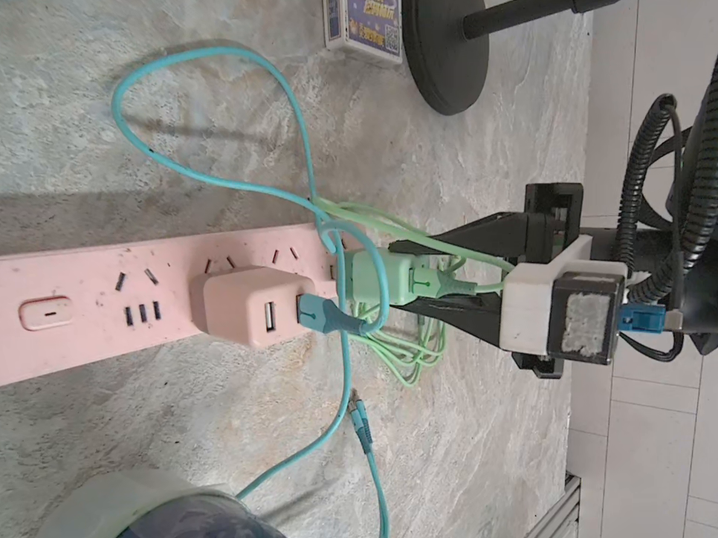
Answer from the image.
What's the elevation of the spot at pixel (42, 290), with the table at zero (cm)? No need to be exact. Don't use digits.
three centimetres
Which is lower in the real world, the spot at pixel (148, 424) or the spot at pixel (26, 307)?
the spot at pixel (148, 424)
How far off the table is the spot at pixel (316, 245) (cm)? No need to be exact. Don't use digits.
three centimetres
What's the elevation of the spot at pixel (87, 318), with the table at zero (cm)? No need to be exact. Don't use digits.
three centimetres
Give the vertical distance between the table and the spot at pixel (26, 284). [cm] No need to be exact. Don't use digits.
three centimetres
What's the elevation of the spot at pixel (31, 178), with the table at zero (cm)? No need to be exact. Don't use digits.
zero centimetres
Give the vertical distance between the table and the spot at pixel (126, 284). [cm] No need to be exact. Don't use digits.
three centimetres
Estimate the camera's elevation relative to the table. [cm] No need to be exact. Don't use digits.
twenty-five centimetres
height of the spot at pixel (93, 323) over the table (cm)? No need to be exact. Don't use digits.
three centimetres
